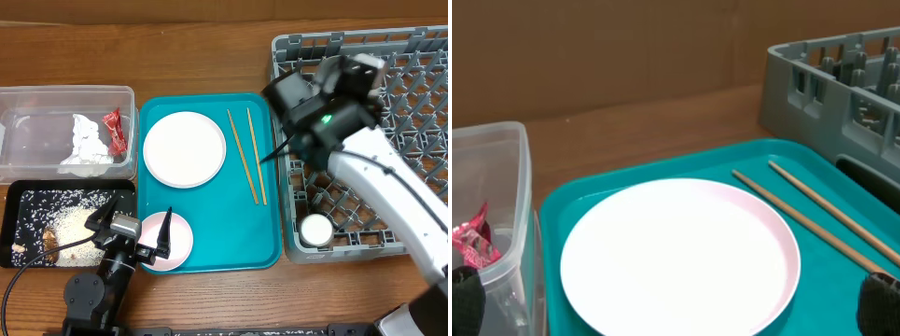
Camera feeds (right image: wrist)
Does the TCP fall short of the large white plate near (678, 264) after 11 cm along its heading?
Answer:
Yes
